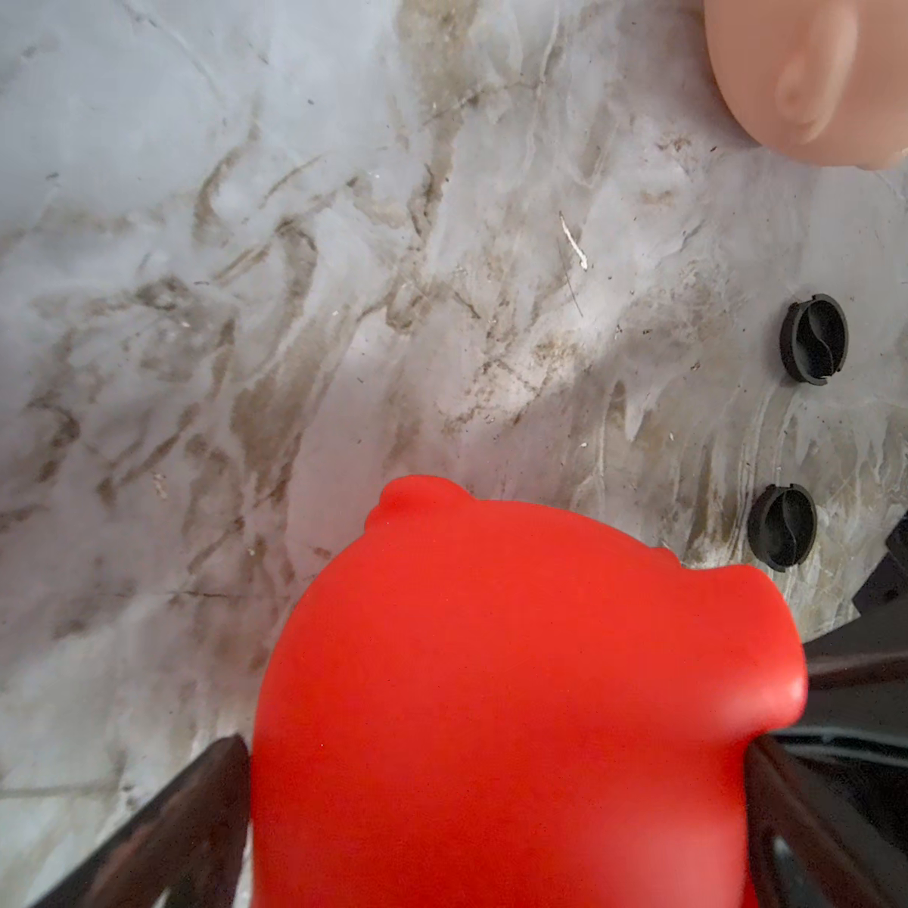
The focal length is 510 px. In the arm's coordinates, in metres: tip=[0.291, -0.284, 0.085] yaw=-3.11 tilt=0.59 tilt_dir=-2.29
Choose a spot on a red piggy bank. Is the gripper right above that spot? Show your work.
Red piggy bank: at (523, 688)
Where the gripper would land: (497, 760)
Error right in the picture ≈ -0.001 m
Error up in the picture ≈ 0.019 m
Picture right, in the arm's axes = (cos(yaw), sin(yaw)) = (cos(-3.11), sin(-3.11)) = (-1.000, -0.032)
Picture up, in the arm's axes = (-sin(yaw), cos(yaw)) = (0.032, -1.000)
Move = error right · picture right + error up · picture up = -0.001 · (-1.000, -0.032) + 0.019 · (0.032, -1.000) = (0.002, -0.019) m
Target = tip + move = (0.291, -0.284) + (0.002, -0.019) = (0.293, -0.303) m
Distance to move = √(0.002² + (-0.019)²) = 0.019 m
Lined up (within 0.02 m)? 0.019 < 0.02, so yes
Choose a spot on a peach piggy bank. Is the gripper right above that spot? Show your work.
Peach piggy bank: at (846, 80)
Where the gripper would land: (497, 760)
Error right in the picture ≈ 0.109 m
Error up in the picture ≈ 0.148 m
Picture right, in the arm's axes = (cos(yaw), sin(yaw)) = (cos(-3.11), sin(-3.11)) = (-1.000, -0.032)
Picture up, in the arm's axes = (-sin(yaw), cos(yaw)) = (0.032, -1.000)
Move = error right · picture right + error up · picture up = 0.109 · (-1.000, -0.032) + 0.148 · (0.032, -1.000) = (-0.104, -0.151) m
Target = tip + move = (0.291, -0.284) + (-0.104, -0.151) = (0.187, -0.435) m
Distance to move = √((-0.104)² + (-0.151)²) = 0.183 m
Lined up (within 0.02 m)? 0.183 ≥ 0.02, so no
